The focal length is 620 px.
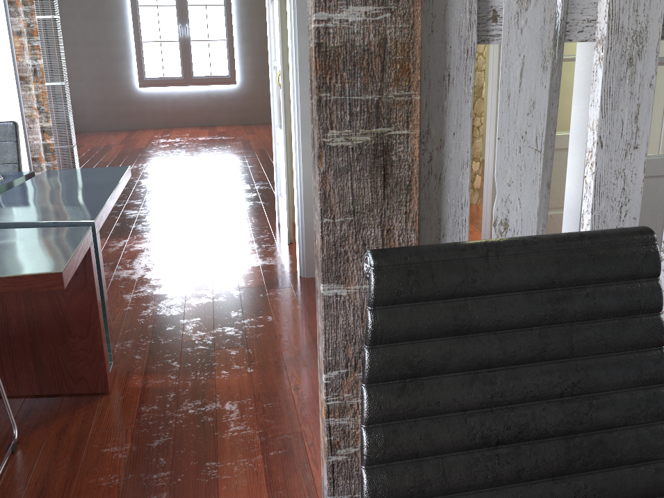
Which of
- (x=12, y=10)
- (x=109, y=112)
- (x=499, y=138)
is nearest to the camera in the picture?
(x=499, y=138)

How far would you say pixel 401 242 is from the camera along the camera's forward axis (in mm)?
1097

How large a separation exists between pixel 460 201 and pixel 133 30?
9771 millimetres

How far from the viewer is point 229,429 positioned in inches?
85.9

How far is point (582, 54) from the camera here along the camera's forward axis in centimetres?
268

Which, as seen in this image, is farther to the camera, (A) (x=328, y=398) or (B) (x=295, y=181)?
(B) (x=295, y=181)

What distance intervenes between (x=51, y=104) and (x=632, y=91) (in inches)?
142

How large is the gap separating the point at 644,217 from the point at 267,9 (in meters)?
2.73

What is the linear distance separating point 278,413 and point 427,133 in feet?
4.83

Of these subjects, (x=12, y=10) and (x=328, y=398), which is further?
(x=12, y=10)

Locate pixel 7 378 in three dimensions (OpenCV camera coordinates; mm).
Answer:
(-1237, 491, 2384)

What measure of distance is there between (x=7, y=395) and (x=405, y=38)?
217 cm

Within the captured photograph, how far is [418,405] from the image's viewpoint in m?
0.82

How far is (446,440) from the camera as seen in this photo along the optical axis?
83 cm

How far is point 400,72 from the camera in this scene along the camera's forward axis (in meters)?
1.00

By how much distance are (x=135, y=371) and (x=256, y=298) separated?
85cm

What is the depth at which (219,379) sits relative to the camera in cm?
250

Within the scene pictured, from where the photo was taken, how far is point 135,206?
5.20 metres

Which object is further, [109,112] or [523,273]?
[109,112]

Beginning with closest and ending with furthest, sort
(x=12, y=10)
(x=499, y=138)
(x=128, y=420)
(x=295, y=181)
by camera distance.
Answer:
(x=499, y=138), (x=128, y=420), (x=295, y=181), (x=12, y=10)

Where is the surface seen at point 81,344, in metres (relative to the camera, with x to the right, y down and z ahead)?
(-0.94, 0.36, 2.35)

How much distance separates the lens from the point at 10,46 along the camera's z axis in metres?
3.70

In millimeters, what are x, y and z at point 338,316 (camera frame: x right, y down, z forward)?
(13, 120, 1118)
